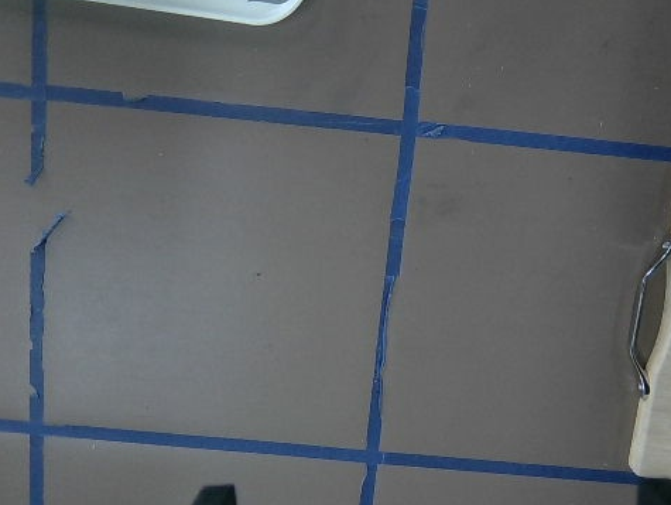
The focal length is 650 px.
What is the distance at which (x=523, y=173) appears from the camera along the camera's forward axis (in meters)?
0.436

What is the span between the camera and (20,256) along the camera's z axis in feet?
1.521

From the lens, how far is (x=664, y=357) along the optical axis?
43.8cm

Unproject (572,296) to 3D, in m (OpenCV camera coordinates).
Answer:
(0.167, 0.031, 0.449)

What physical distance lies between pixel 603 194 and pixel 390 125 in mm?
154

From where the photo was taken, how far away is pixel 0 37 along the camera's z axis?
1.448 feet

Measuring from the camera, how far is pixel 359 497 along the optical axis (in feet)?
1.602

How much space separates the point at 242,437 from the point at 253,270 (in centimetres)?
12.6

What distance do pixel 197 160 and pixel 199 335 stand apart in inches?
4.83

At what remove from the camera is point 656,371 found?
44.2cm

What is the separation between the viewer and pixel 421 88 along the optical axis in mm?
431

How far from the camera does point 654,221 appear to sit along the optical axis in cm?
43.5

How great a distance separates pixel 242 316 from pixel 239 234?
5.8 centimetres

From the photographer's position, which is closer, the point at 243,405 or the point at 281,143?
the point at 281,143

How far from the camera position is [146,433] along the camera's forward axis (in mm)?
487

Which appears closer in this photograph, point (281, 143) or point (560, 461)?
point (281, 143)

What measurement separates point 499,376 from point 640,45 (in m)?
0.246

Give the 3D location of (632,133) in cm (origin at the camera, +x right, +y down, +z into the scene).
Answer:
(20.0, -8.0, 42.6)

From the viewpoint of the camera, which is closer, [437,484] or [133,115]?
[133,115]

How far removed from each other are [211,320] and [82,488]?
0.164 meters

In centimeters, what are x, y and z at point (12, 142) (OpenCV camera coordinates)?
(-21.4, -7.3, 45.1)
